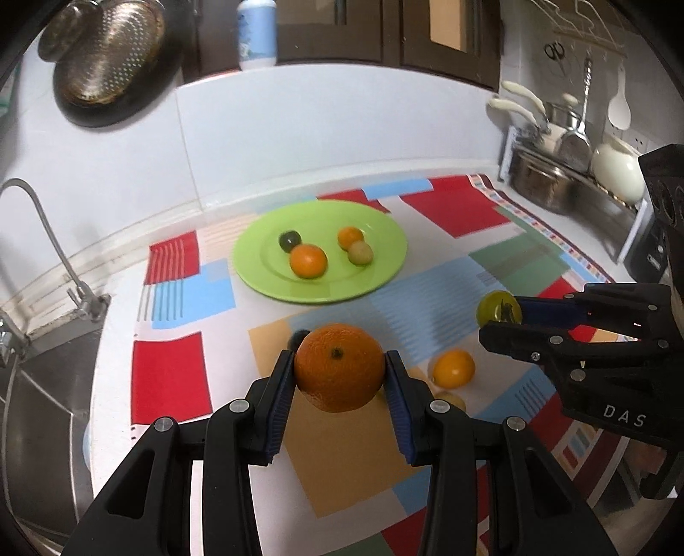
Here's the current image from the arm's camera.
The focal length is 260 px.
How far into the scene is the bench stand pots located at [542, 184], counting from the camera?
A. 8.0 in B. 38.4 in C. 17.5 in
C
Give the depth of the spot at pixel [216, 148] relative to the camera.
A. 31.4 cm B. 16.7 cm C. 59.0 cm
A
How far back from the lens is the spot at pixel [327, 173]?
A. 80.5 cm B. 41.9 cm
B
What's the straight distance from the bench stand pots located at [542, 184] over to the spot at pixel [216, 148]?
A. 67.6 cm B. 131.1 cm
A
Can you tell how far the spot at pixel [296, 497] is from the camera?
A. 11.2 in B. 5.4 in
B
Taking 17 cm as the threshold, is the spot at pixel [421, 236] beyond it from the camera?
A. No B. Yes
B
